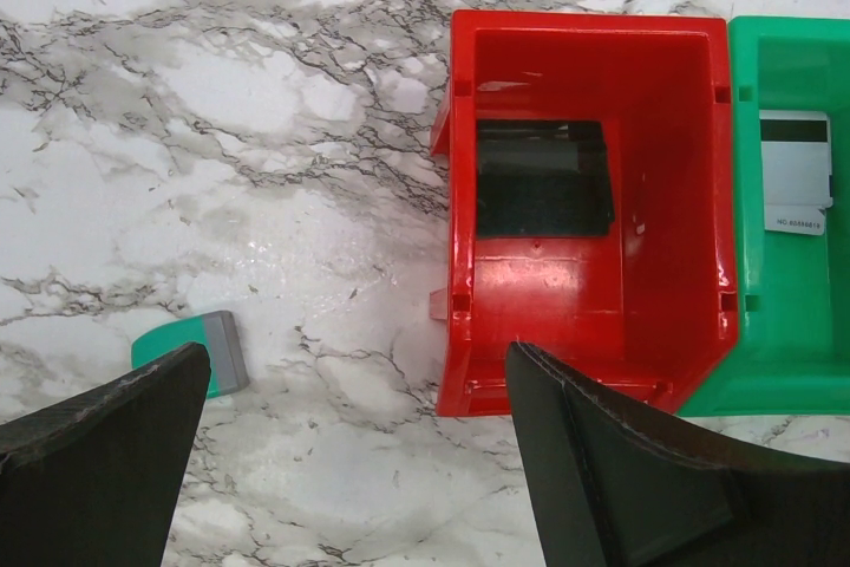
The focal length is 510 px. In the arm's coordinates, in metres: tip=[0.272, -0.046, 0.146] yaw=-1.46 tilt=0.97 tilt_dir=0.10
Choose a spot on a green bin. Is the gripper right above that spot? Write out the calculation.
Green bin: at (801, 366)
Spot straight below the gripper: (363, 346)
Error right in the picture ≈ 0.231 m
Error up in the picture ≈ -0.010 m
Picture right, in the arm's axes = (cos(yaw), sin(yaw)) = (cos(-1.46), sin(-1.46)) = (0.111, -0.994)
Picture up, in the arm's axes = (-sin(yaw), cos(yaw)) = (0.994, 0.111)
Move = error right × picture right + error up × picture up = 0.231 × (0.111, -0.994) + (-0.010) × (0.994, 0.111) = (0.016, -0.231) m
New position = tip + move = (0.272, -0.046) + (0.016, -0.231) = (0.288, -0.277) m
Length of the move = √(0.016² + (-0.231)²) = 0.232 m
Lined up (within 0.02 m)? 0.232 ≥ 0.02, so no
